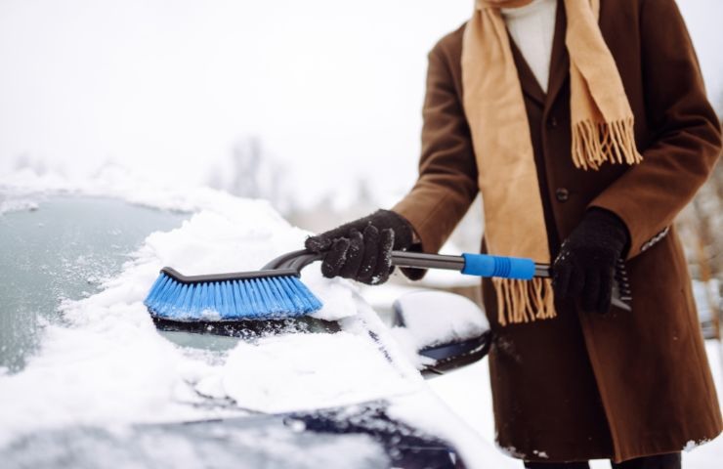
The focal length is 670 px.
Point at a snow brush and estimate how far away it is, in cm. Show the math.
Pixel: (292, 292)
Edge pixels: (148, 300), (616, 288)
Size in the image = sqrt((616 - 148)^2 + (300 - 288)^2) = 468 px
Physical size: about 66.8 cm
Distance = focal length * physical size / size in the image = 670 * 66.8 / 468 = 95.6 cm
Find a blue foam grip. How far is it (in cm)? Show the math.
Pixel: (498, 267)
Edge pixels: (464, 263), (533, 270)
Size in the image = sqrt((533 - 464)^2 + (270 - 263)^2) = 69 px
Physical size: about 12.8 cm
Distance = focal length * physical size / size in the image = 670 * 12.8 / 69 = 124.3 cm
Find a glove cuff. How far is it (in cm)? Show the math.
Pixel: (609, 228)
Edge pixels: (588, 209), (629, 247)
Size in the image = sqrt((629 - 588)^2 + (247 - 209)^2) = 56 px
Physical size: about 9.8 cm
Distance = focal length * physical size / size in the image = 670 * 9.8 / 56 = 117.3 cm
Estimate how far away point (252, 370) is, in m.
0.795
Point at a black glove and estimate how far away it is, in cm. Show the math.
Pixel: (362, 247)
Edge pixels: (322, 260), (412, 232)
Size in the image = sqrt((412 - 322)^2 + (260 - 232)^2) = 94 px
Physical size: about 15.9 cm
Distance = focal length * physical size / size in the image = 670 * 15.9 / 94 = 113.3 cm
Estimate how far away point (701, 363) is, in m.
1.244
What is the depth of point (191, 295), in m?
0.936
